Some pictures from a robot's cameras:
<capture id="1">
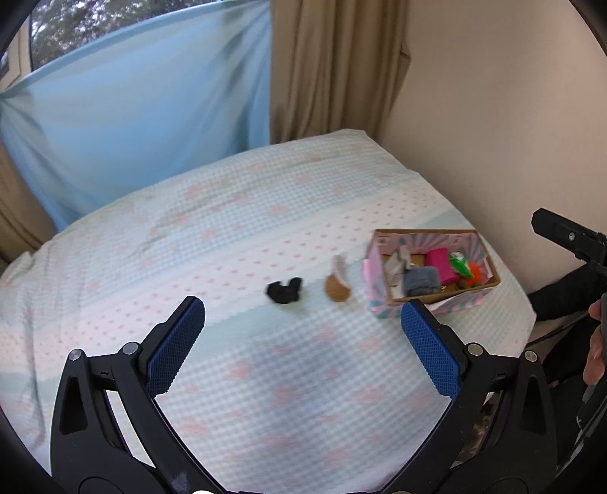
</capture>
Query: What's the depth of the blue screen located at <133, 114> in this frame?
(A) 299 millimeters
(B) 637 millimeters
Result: (B)
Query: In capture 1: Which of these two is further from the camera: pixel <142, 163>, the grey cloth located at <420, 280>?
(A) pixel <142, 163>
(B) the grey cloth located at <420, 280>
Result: (A)
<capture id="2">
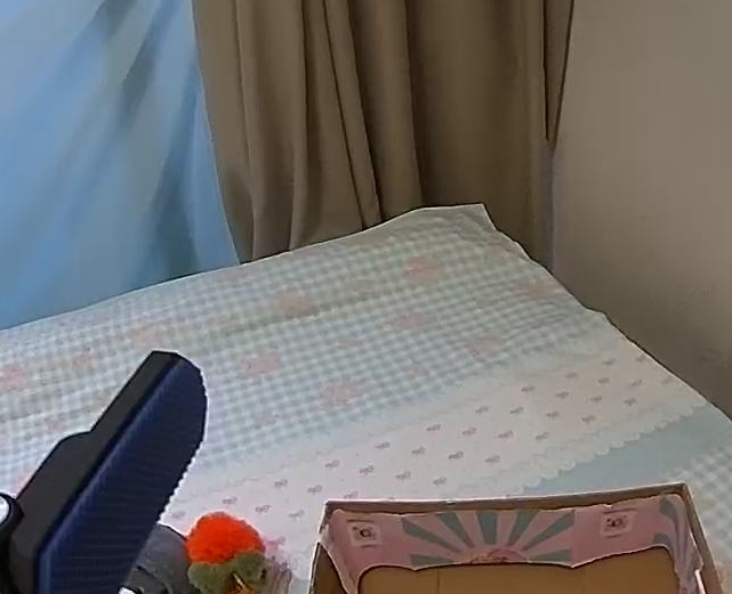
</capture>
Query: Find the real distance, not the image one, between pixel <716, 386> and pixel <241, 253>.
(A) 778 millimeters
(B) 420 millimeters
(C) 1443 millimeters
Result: (A)
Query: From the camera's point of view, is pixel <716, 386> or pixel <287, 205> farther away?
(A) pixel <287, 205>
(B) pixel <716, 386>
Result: (A)
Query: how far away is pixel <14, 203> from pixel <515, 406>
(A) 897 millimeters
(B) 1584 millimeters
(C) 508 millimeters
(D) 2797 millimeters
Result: (A)
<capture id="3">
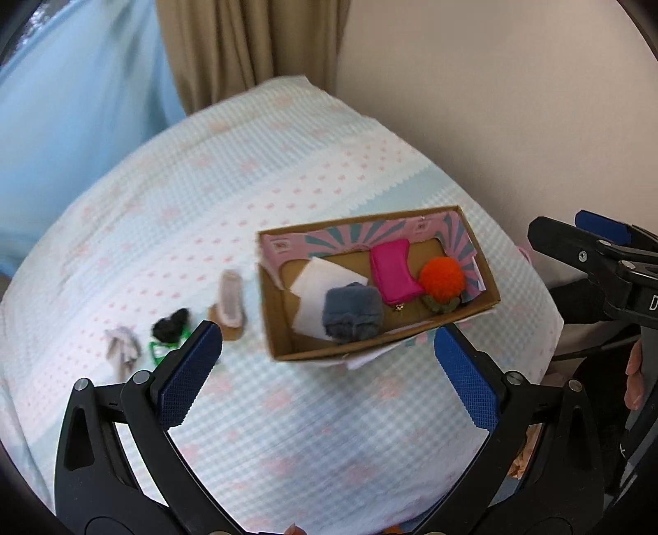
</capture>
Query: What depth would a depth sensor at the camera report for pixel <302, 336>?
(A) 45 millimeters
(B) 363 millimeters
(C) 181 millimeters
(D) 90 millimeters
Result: (B)
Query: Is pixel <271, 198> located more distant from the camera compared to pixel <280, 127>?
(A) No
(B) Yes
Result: (A)
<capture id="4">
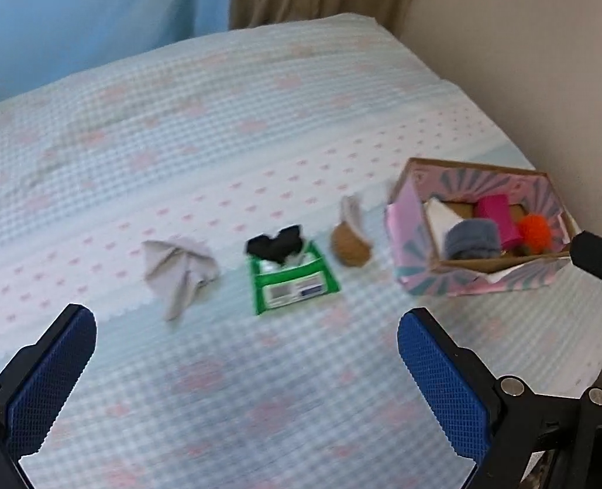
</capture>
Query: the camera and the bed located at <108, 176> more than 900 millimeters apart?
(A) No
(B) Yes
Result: (A)
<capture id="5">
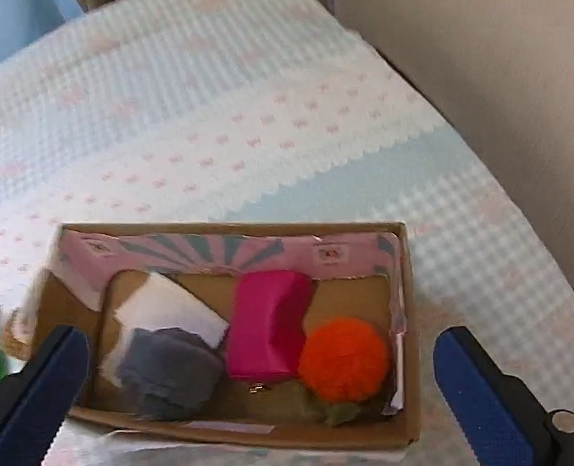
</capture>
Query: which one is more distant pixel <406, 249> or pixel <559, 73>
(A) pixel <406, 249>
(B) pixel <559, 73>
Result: (B)
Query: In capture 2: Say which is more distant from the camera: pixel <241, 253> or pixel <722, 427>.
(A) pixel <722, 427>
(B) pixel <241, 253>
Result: (B)
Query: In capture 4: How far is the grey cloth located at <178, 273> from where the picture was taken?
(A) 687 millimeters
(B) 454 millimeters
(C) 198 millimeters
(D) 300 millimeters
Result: (B)
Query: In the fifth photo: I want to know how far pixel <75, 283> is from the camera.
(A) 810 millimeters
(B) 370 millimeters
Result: (B)
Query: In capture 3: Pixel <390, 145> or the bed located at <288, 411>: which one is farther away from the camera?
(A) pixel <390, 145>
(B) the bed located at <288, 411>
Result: (A)
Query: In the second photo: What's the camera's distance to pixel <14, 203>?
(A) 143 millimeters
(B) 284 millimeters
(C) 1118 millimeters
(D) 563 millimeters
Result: (C)
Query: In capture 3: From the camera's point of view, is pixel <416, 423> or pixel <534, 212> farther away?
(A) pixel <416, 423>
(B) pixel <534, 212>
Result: (B)
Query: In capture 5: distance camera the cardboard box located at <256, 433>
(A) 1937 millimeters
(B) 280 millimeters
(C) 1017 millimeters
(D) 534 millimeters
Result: (B)
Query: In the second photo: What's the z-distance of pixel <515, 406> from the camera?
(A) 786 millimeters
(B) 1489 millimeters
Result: (A)
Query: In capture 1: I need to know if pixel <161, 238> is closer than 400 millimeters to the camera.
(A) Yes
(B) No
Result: (B)
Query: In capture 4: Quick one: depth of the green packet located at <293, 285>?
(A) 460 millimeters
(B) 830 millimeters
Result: (A)
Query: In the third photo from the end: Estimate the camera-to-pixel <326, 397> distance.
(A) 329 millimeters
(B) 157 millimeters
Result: (A)
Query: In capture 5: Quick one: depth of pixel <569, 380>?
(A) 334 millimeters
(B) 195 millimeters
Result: (A)
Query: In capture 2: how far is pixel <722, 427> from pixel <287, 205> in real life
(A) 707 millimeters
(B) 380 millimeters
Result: (A)
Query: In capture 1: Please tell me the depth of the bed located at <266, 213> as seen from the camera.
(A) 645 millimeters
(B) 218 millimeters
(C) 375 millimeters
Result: (A)
